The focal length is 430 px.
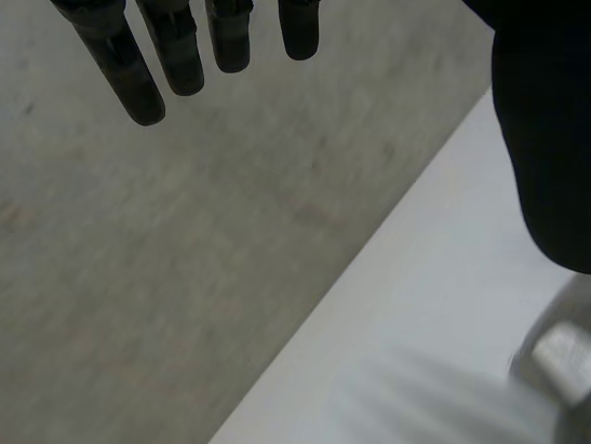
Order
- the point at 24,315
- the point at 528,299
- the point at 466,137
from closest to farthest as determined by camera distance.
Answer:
the point at 528,299, the point at 24,315, the point at 466,137

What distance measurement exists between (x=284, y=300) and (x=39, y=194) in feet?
1.218

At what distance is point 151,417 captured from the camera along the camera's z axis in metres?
0.597

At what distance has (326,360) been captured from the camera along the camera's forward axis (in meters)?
0.512

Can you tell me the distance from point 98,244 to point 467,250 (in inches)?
18.73

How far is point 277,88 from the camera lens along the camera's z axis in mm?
680

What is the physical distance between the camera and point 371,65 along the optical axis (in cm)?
73.4

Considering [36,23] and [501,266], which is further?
[36,23]

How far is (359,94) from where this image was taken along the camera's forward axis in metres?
0.723

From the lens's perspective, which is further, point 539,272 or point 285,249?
point 285,249

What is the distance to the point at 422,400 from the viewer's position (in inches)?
13.04

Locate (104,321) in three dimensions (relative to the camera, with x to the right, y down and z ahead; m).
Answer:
(-0.260, 0.136, 0.588)

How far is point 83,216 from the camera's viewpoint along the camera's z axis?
23.16 inches

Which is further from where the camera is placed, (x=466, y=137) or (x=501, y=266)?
(x=466, y=137)

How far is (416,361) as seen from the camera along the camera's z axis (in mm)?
374

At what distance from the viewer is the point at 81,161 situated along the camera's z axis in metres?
0.592

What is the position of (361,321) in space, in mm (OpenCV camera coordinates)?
(80, 121, 513)

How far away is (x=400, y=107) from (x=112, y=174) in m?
0.484

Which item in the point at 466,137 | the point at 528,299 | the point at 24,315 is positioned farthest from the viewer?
the point at 466,137

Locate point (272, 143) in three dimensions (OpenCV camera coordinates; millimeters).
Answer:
(-35, -125, 673)

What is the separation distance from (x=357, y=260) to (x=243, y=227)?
0.189 metres

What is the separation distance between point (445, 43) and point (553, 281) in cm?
61.1

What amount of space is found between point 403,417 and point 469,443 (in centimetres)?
7.1
